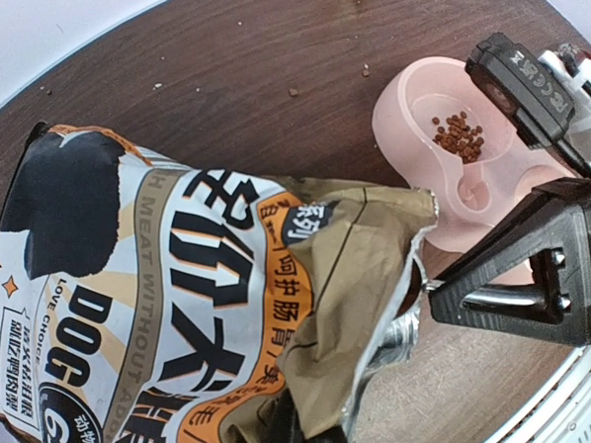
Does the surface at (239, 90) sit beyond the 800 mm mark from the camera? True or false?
False
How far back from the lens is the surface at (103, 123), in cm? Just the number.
34.8
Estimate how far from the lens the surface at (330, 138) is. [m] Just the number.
0.336
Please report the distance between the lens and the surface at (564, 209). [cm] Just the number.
10.2
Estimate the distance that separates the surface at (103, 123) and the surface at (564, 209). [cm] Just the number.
43.5
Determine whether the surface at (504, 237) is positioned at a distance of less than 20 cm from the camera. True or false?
True
